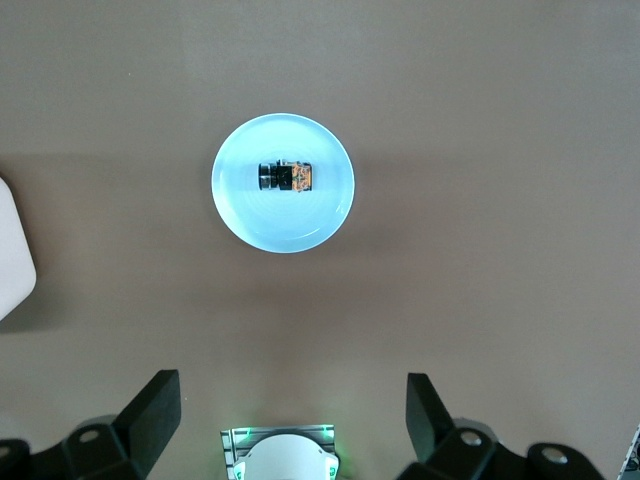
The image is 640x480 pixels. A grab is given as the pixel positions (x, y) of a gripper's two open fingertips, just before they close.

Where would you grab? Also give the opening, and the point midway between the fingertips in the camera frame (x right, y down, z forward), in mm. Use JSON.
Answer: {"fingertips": [[293, 224], [298, 260]], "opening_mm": 56, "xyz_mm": [-38, 2, 547]}

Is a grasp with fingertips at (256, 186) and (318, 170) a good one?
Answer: Yes

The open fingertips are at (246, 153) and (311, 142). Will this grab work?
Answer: No

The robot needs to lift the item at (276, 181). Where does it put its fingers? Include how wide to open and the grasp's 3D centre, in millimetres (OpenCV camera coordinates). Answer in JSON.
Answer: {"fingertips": [[286, 152], [286, 194]], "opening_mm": 56, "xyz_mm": [-48, -88, 507]}

